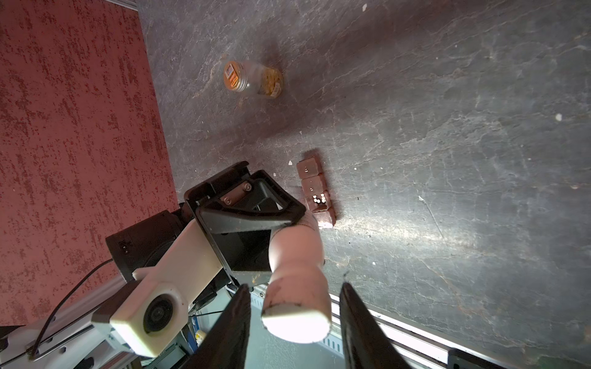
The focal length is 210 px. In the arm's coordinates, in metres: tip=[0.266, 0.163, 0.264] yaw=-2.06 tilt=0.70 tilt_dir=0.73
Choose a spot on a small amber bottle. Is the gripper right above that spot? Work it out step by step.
Small amber bottle: pixel (251, 78)
Where the gripper would land: (289, 297)
Error right in the image ~ -0.207 m
Error up in the image ~ 0.135 m
Image right, in the arm's axes = (cos(yaw), sin(yaw)) = (cos(-2.06), sin(-2.06)) = (-0.470, -0.883)
Image up, in the arm's axes = (-sin(yaw), cos(yaw)) = (0.883, -0.470)
Move = error right * image right + error up * image up = -0.207 * (-0.470, -0.883) + 0.135 * (0.883, -0.470) = (0.216, 0.119) m
Target = tip + move = (0.266, 0.163) + (0.216, 0.119) = (0.482, 0.282) m
Distance to move = sqrt(0.216**2 + 0.119**2) = 0.247 m
Lined up (within 0.02 m)? 0.247 >= 0.02, so no
